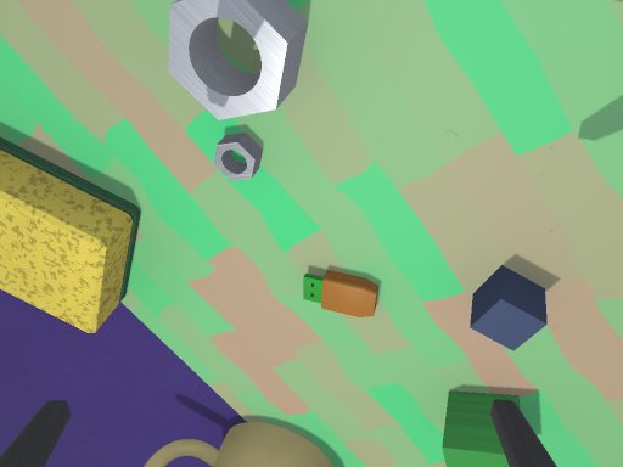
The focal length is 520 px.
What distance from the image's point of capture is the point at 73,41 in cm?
20.2

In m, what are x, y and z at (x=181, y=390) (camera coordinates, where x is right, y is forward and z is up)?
(-0.084, 0.338, -0.102)

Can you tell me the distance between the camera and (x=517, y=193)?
0.605 ft

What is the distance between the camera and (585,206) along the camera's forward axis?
179 mm

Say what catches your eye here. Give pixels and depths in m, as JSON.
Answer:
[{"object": "cube", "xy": [509, 308], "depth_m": 0.191}, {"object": "plug", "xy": [342, 293], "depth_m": 0.228}, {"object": "block", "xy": [472, 431], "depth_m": 0.236}, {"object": "sponge", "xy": [62, 240], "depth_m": 0.228}, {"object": "nut", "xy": [234, 164], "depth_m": 0.209}]

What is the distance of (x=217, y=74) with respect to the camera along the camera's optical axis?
0.179 metres

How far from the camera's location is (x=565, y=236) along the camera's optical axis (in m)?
0.189

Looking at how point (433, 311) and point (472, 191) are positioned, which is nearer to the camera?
point (472, 191)

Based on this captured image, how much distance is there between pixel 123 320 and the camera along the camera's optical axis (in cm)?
30.9

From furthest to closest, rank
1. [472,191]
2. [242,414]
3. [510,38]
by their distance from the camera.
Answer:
[242,414], [472,191], [510,38]

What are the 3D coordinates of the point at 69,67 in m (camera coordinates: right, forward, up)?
(-0.097, 0.209, 0.067)

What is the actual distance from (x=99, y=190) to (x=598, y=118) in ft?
0.670

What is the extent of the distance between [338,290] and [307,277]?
0.050ft

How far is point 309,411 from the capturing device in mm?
305

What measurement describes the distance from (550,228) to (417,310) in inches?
2.70

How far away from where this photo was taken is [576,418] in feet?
0.797

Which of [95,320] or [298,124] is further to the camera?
[95,320]
